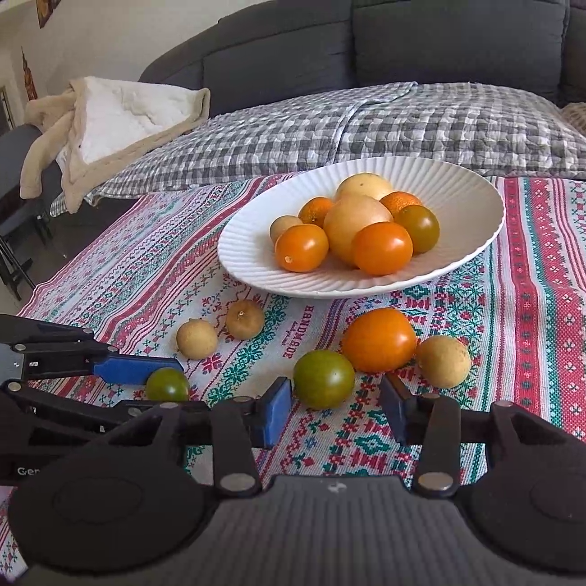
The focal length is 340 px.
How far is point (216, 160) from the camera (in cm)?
47.6
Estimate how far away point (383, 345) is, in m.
0.162
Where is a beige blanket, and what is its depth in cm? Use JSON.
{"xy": [102, 125], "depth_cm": 88.0}
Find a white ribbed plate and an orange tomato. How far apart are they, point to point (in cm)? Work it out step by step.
White ribbed plate: at (467, 206), depth: about 22.9 cm
Orange tomato: at (382, 247), depth: about 18.6 cm
Gap across the image: about 8.3 cm
Depth gap = 22.9 - 18.6 = 4.3 cm
Distance = sqrt(gap across the image^2 + depth gap^2) = sqrt(8.3^2 + 4.3^2) = 9.3 cm
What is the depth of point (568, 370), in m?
0.144
